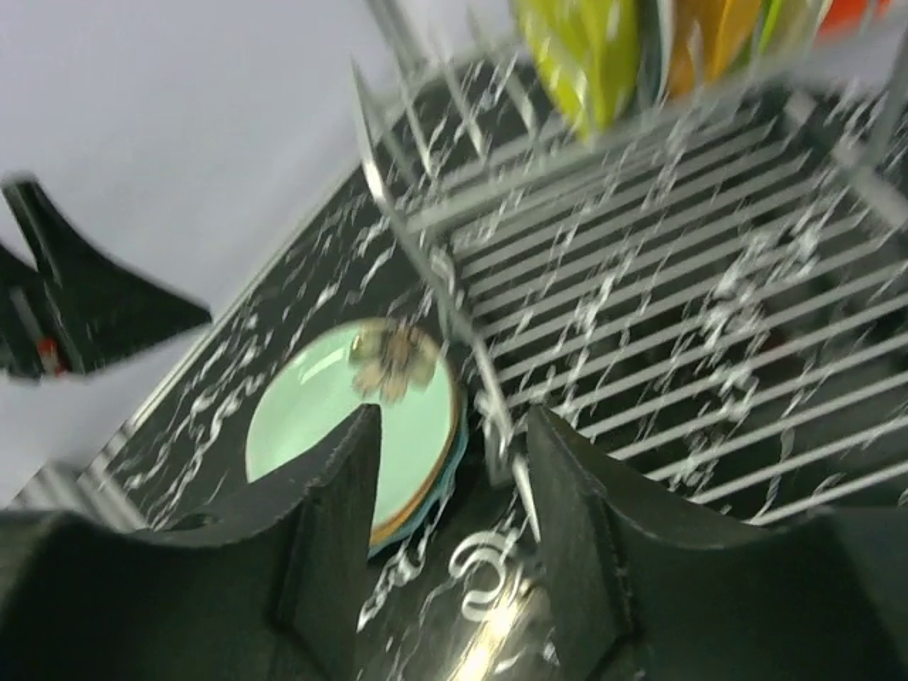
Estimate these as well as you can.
Q: If you covered the left half of this photo with your hand, would most of the pale green plate near (309, 396) still be visible?
Options: yes | no
A: no
Q: In the camera image, does the flower near (395, 358) fail to be on the gripper's right?
Options: no | yes
A: yes
